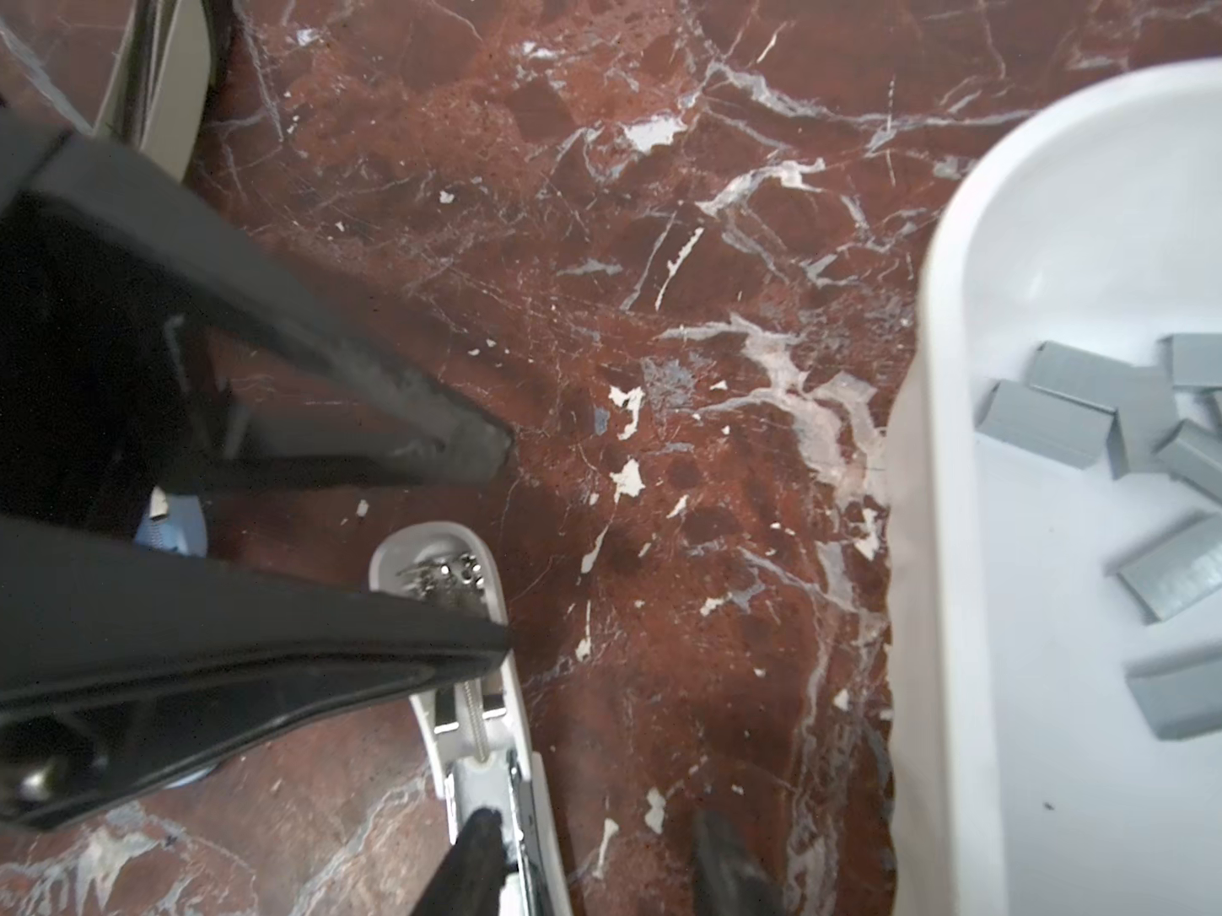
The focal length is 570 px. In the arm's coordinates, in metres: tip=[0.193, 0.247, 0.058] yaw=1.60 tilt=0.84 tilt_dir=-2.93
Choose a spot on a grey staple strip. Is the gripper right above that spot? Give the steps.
Grey staple strip: at (1192, 563)
Going straight down, the gripper lands at: (624, 802)
Error right in the image ≈ 0.130 m
Error up in the image ≈ 0.047 m
Image right, in the arm's axes = (cos(yaw), sin(yaw)) = (cos(1.60), sin(1.60)) = (-0.029, 1.000)
Image up, in the arm's axes = (-sin(yaw), cos(yaw)) = (-1.000, -0.029)
Move = error right × image right + error up × image up = 0.130 × (-0.029, 1.000) + 0.047 × (-1.000, -0.029) = (-0.051, 0.129) m
Target = tip + move = (0.193, 0.247) + (-0.051, 0.129) = (0.142, 0.376) m
Distance to move = √((-0.051)² + 0.129²) = 0.139 m
Lined up (within 0.02 m)? 0.139 ≥ 0.02, so no
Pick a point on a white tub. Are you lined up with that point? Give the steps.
White tub: at (1119, 870)
Going straight down, the gripper lands at: (624, 802)
Error right in the image ≈ 0.102 m
Error up in the image ≈ -0.011 m
Image right, in the arm's axes = (cos(yaw), sin(yaw)) = (cos(1.60), sin(1.60)) = (-0.029, 1.000)
Image up, in the arm's axes = (-sin(yaw), cos(yaw)) = (-1.000, -0.029)
Move = error right × image right + error up × image up = 0.102 × (-0.029, 1.000) + (-0.011) × (-1.000, -0.029) = (0.008, 0.102) m
Target = tip + move = (0.193, 0.247) + (0.008, 0.102) = (0.201, 0.349) m
Distance to move = √(0.008² + 0.102²) = 0.102 m
Lined up (within 0.02 m)? 0.102 ≥ 0.02, so no
